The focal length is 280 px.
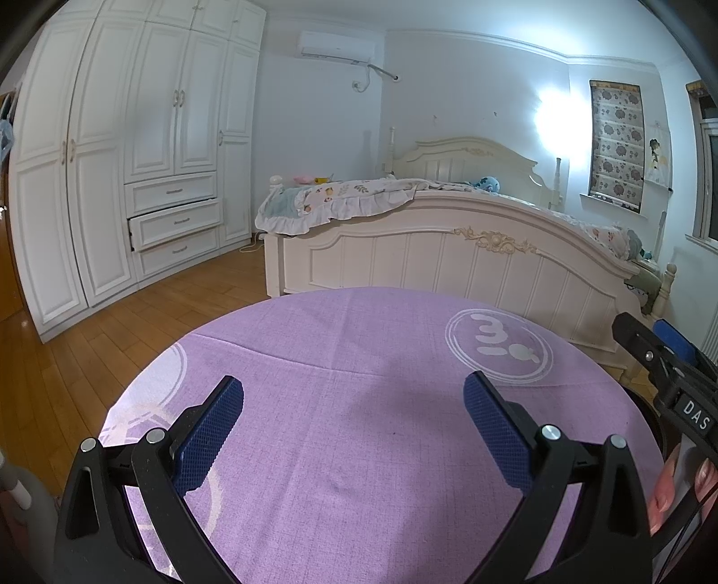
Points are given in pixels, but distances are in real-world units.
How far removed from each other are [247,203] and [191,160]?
78.5 centimetres

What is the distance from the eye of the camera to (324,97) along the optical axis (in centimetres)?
231.3

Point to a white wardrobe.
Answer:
[135,157]

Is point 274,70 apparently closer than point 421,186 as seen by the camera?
No

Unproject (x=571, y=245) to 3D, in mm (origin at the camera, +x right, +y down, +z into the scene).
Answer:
(802, -203, 779)

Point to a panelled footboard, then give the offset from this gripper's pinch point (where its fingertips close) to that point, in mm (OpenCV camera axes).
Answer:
(449, 256), offset (359, -201, 863)

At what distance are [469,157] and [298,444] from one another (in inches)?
119.79

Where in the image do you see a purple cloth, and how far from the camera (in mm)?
(359, 342), 315 mm

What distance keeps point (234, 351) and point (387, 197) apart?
32.13 inches

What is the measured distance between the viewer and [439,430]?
208mm

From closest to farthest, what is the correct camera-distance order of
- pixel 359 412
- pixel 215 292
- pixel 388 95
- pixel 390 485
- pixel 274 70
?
pixel 390 485
pixel 359 412
pixel 215 292
pixel 274 70
pixel 388 95

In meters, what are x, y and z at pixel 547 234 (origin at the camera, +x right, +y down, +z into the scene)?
(0.701, -0.240, 0.808)

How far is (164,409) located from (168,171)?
2.074 metres

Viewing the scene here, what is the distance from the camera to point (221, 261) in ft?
6.983

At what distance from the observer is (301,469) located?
17.0cm

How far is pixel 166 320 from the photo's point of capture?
50.74 inches

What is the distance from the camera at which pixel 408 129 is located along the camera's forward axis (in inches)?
102.07

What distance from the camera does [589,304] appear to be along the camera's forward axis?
82.7 centimetres

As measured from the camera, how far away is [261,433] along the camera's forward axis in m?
0.194

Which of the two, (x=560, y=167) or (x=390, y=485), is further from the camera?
(x=560, y=167)
